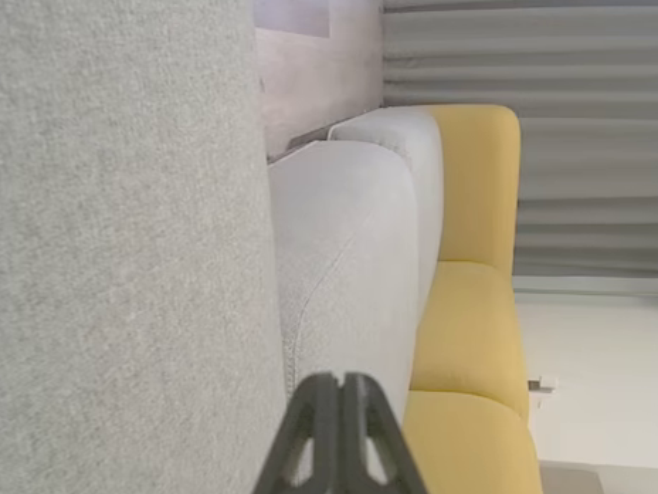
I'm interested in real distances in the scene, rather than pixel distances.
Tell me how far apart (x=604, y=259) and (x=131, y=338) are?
374.3 cm

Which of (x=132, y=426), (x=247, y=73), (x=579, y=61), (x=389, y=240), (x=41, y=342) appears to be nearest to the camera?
(x=41, y=342)

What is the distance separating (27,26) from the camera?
6.63 inches

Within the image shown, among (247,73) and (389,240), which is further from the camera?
(389,240)

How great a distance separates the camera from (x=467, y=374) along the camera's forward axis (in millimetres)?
1805

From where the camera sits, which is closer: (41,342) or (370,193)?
(41,342)

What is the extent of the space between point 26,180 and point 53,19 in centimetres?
4.3

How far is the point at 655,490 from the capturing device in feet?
6.261

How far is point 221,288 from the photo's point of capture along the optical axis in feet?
0.952

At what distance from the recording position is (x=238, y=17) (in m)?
0.343

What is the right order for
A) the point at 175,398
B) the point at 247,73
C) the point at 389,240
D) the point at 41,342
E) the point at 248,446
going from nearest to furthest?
the point at 41,342 < the point at 175,398 < the point at 248,446 < the point at 247,73 < the point at 389,240

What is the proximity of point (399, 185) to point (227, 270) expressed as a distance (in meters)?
1.112

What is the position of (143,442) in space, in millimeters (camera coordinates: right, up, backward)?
(-59, -62, -216)

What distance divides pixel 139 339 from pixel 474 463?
1.336 metres

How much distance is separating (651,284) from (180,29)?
146.81 inches

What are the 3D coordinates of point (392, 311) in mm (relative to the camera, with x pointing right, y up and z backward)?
(99, -103, -1091)

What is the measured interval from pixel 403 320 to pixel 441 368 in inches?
26.11

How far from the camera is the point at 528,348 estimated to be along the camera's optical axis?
2.788m

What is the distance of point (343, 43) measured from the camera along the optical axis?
8.316ft

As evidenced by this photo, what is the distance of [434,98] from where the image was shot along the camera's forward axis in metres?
3.561

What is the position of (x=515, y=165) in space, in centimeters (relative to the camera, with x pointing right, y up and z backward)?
(74.8, 32.2, -284.7)

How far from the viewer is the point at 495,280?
2662 millimetres
